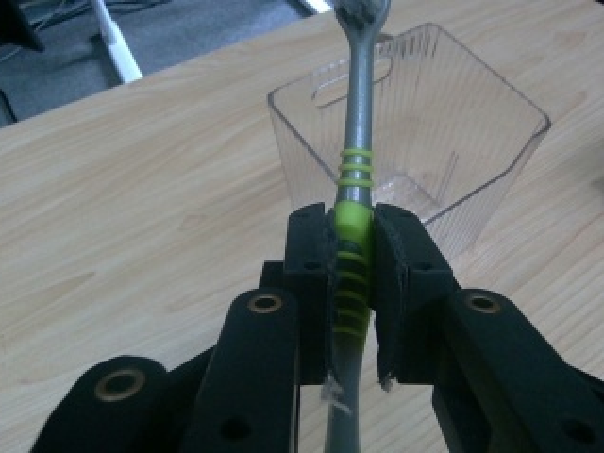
farther of the toothbrush located at x=355, y=170 and point x=542, y=302: Point x=542, y=302.
viewer distance to point x=412, y=67: 24.4 cm.
sensor-to-point x=125, y=125 distance: 36.8 cm.
extra depth of point x=223, y=219 over point x=12, y=408: 6.8 cm.
point x=512, y=46 depth from viewpoint: 40.4 cm.
3D dist point x=12, y=408 to the toothbrush located at x=355, y=170: 24.8 cm.
sensor-to-point x=148, y=242 distance: 29.5 cm.
